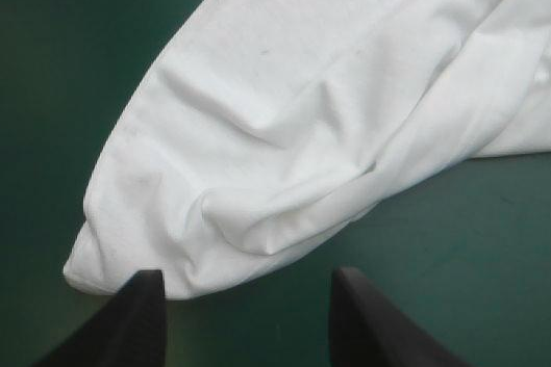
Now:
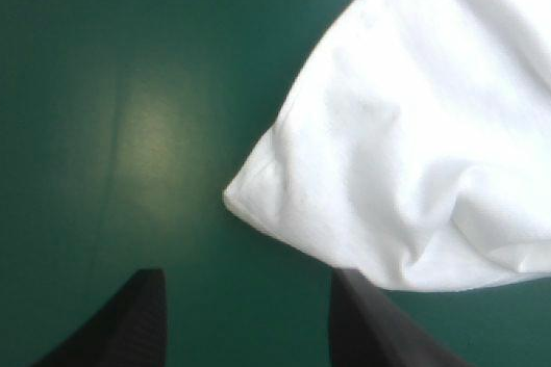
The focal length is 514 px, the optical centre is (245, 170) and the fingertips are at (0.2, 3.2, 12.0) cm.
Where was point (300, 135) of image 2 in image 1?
[101, 211]
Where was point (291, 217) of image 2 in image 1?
[110, 271]
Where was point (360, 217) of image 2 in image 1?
[160, 255]
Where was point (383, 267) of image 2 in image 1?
[182, 283]
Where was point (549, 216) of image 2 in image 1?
[258, 205]
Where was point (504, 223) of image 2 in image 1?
[234, 219]
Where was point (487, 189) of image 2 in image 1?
[218, 201]
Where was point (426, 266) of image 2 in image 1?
[208, 271]
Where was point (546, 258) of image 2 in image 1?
[282, 237]
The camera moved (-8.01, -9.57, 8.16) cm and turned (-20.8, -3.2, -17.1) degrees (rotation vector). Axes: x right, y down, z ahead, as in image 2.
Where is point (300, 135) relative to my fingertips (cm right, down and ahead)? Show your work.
In image 1: (101, 211)
Lens distortion: small
Corrected for the turn = (101, 211) rotated by (20.8, 3.2, 17.1) degrees = (147, -19)
Disparity in y = -19 - 135 = -154 px
Pixels from centre = -19 - 170 = -189 px
Depth = (focal length * move down - pixels from centre * move ahead) / disparity = (514 * (-9.57) - (-189) * 8.16) / (-154) = (-4918.98 - (-1542.24)) / (-154) = -3376.74 / (-154) = 21.9 cm
Right of the camera = (x - centre x) * depth / focal length = (300 - 245) * 21.9 / 514 = 2.3 cm
Down from the camera = (y - centre y) * depth / focal length = (135 - 170) * 21.9 / 514 = -1.5 cm
Offset = (right, down, depth) - fingertips = (2.3, -1.5, 21.9) - (0.2, 3.2, 12.0) = (2.1, -4.7, 9.9) cm
Would the fingertips close on that exact spot? no
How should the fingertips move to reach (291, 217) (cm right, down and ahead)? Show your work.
In image 1: (110, 271)
Lens distortion: small
Corrected for the turn = (110, 271) rotated by (20.8, 3.2, 17.1) degrees = (143, 45)
Disparity in y = 45 - 217 = -172 px
Pixels from centre = 45 - 170 = -125 px
Depth = (focal length * move down - pixels from centre * move ahead) / disparity = (514 * (-9.57) - (-125) * 8.16) / (-172) = (-4918.98 - (-1020)) / (-172) = -3898.98 / (-172) = 22.7 cm
Right of the camera = (x - centre x) * depth / focal length = (291 - 245) * 22.7 / 514 = 2.0 cm
Down from the camera = (y - centre y) * depth / focal length = (217 - 170) * 22.7 / 514 = 2.1 cm
Offset = (right, down, depth) - fingertips = (2.0, 2.1, 22.7) - (0.2, 3.2, 12.0) = (1.8, -1.1, 10.7) cm
Would the fingertips close on that exact spot? no
